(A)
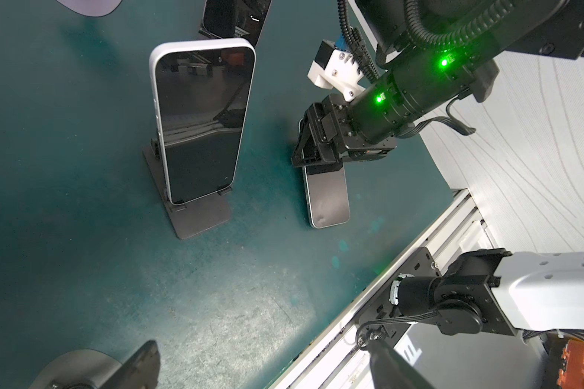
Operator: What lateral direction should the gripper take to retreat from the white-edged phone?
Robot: right
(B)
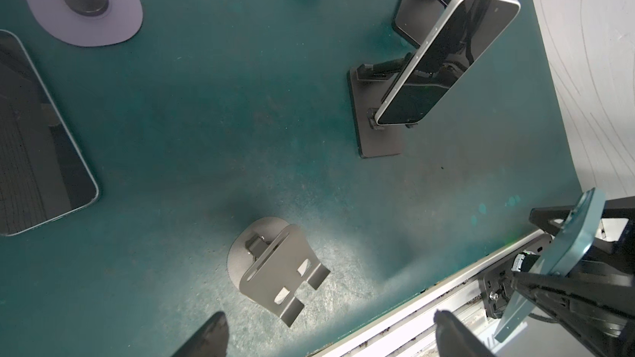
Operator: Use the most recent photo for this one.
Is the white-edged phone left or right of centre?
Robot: right
